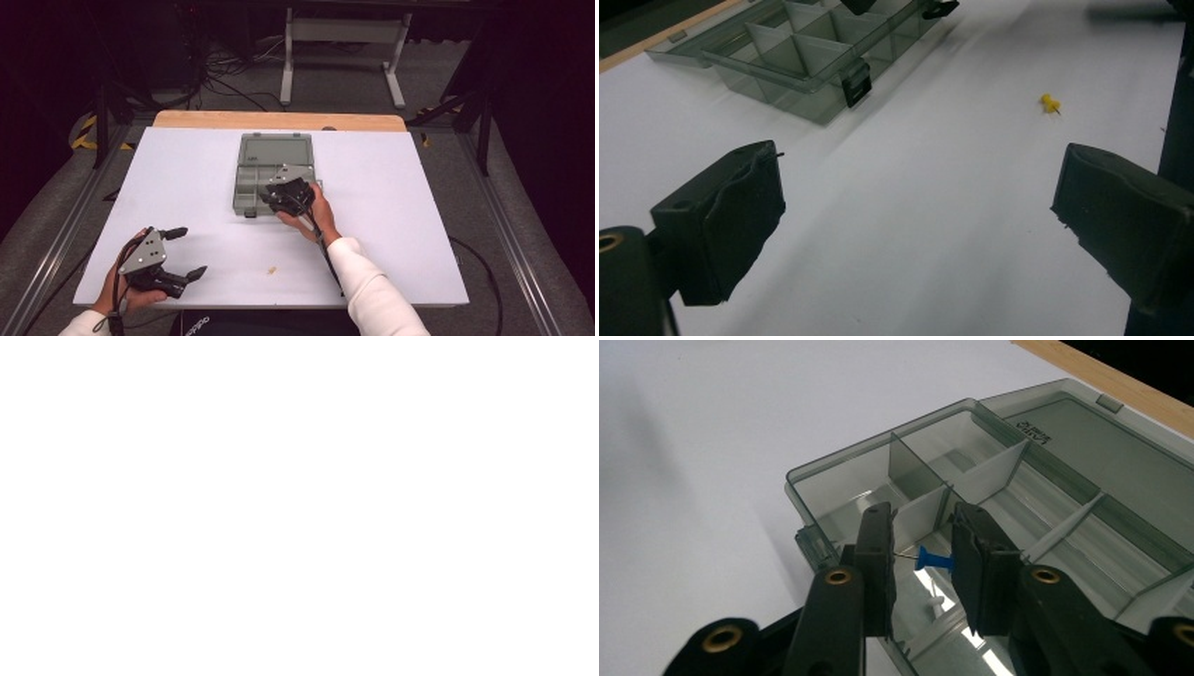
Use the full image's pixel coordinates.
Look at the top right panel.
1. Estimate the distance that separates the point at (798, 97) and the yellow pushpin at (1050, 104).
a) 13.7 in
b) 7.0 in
b)
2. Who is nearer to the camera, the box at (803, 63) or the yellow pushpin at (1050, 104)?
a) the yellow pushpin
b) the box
a)
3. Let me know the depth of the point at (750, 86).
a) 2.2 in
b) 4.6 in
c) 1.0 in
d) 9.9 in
d)
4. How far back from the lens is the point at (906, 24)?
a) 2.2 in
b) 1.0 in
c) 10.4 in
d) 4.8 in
c)
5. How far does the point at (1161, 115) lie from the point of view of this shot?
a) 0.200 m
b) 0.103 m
a)
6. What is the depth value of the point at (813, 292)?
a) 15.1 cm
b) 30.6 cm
a)
